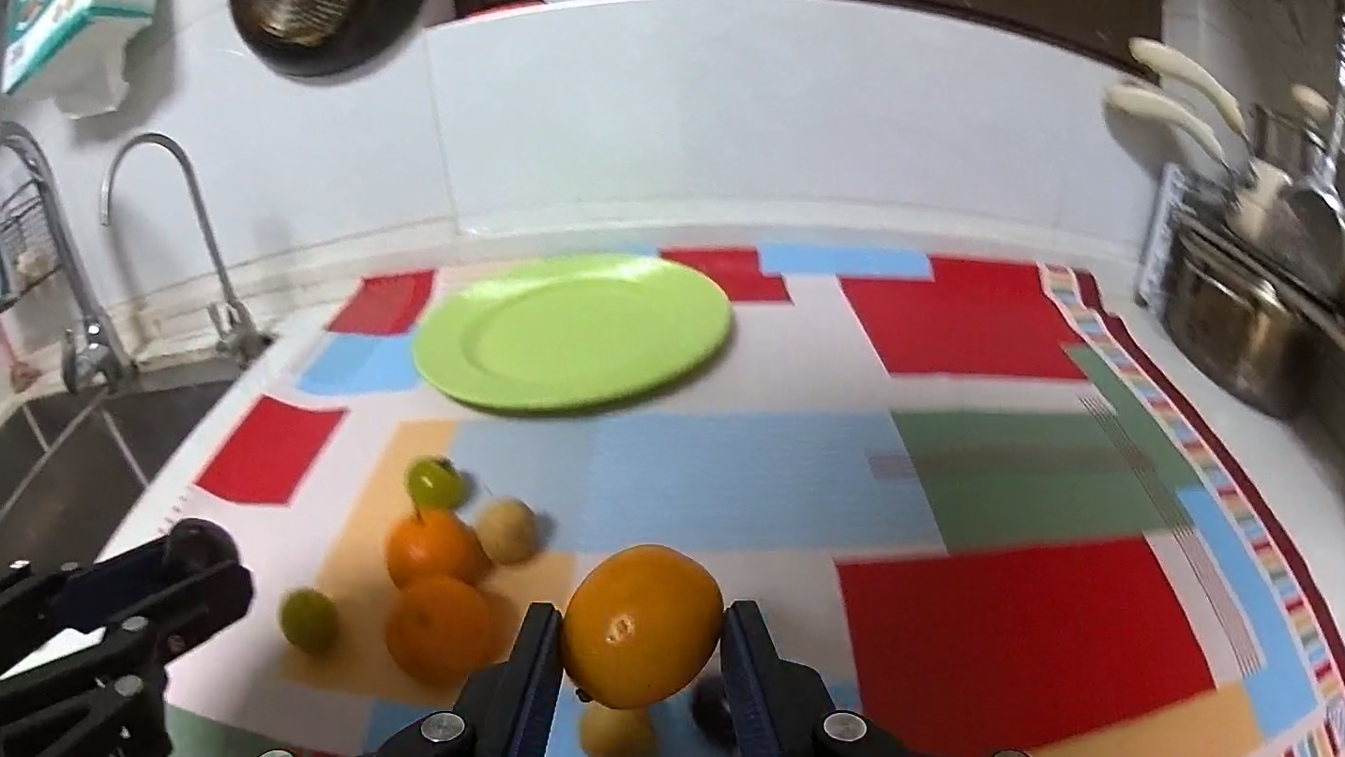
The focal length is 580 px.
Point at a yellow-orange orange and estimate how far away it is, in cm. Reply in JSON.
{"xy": [641, 627], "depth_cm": 10.5}
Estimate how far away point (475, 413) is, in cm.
33.8
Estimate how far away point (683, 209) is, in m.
0.47
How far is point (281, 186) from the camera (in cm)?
45.1
